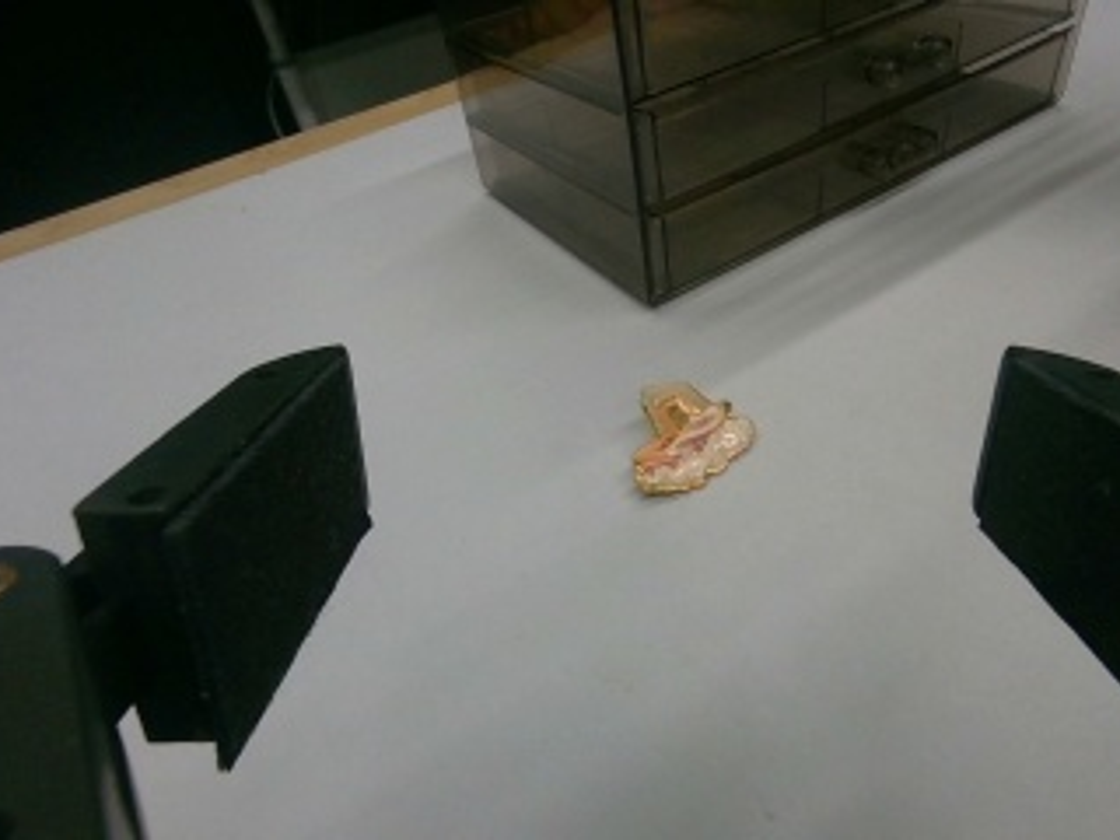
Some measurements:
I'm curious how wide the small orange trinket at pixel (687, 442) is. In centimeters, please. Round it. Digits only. 3
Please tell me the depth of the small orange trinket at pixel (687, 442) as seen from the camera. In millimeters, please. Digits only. 212
